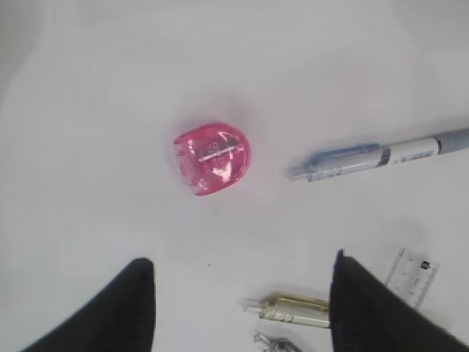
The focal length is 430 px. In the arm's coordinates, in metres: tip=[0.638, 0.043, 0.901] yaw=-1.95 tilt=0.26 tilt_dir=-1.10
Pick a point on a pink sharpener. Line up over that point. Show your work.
Pink sharpener: at (212, 153)
Where the gripper would land: (203, 193)
Offset right in the image ≈ 0.004 m
Offset up in the image ≈ 0.022 m
Image right, in the arm's axes = (cos(yaw), sin(yaw)) = (cos(-1.95), sin(-1.95)) = (-0.370, -0.929)
Image up, in the arm's axes = (-sin(yaw), cos(yaw)) = (0.929, -0.370)
Move = offset right × image right + offset up × image up = 0.004 × (-0.370, -0.929) + 0.022 × (0.929, -0.370) = (0.019, -0.012) m
New position = tip + move = (0.638, 0.043) + (0.019, -0.012) = (0.657, 0.031) m
Length of the move = √(0.019² + (-0.012)²) = 0.022 m
Lined up before the move (within 0.02 m)? 0.022 ≥ 0.02, so no
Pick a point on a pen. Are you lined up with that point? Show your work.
Pen: at (363, 157)
Where the gripper would land: (203, 193)
Offset right in the image ≈ 0.096 m
Offset up in the image ≈ 0.017 m
Image right, in the arm's axes = (cos(yaw), sin(yaw)) = (cos(-1.95), sin(-1.95)) = (-0.370, -0.929)
Image up, in the arm's axes = (-sin(yaw), cos(yaw)) = (0.929, -0.370)
Move = offset right × image right + offset up × image up = 0.096 × (-0.370, -0.929) + 0.017 × (0.929, -0.370) = (-0.020, -0.095) m
New position = tip + move = (0.638, 0.043) + (-0.020, -0.095) = (0.618, -0.052) m
Length of the move = √((-0.020)² + (-0.095)²) = 0.097 m
Lined up (within 0.02 m)? 0.097 ≥ 0.02, so no
